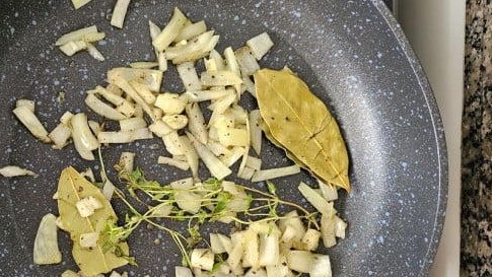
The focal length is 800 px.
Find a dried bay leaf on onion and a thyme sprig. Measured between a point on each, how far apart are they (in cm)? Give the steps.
Dried bay leaf on onion: pixel (302, 125), depth ≈ 44.8 cm
Thyme sprig: pixel (209, 210), depth ≈ 45.4 cm
Gap across the image ≈ 7.1 cm
Depth gap = 45.4 - 44.8 = 0.6 cm
Total distance = sqrt(gap across the image^2 + depth gap^2) = sqrt(7.1^2 + 0.6^2) = 7.1 cm
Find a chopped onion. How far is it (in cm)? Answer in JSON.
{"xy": [47, 241], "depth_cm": 45.3}
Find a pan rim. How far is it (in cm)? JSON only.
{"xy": [404, 50], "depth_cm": 41.5}
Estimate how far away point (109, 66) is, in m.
0.460
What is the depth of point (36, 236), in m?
0.457
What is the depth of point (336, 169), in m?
0.455
